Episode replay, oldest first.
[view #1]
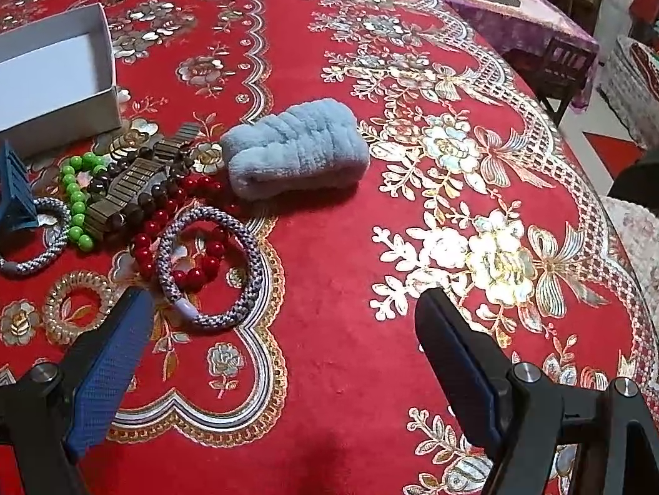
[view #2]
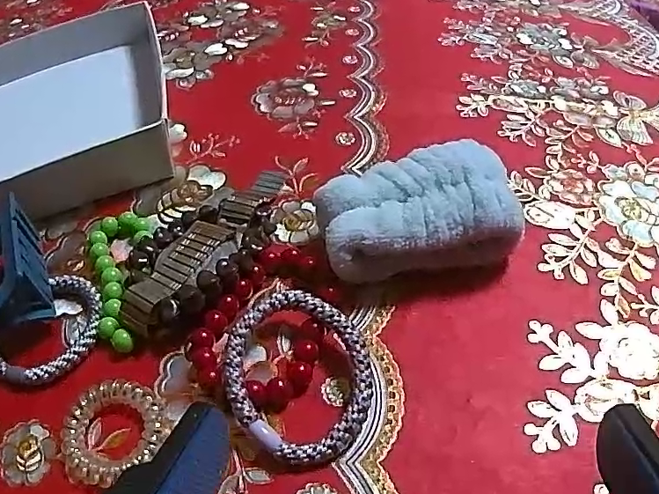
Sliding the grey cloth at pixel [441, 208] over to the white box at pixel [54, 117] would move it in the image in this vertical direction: up.
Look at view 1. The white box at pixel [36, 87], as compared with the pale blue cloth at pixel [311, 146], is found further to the left in the image.
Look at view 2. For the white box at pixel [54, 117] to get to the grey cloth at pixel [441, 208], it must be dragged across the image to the right.
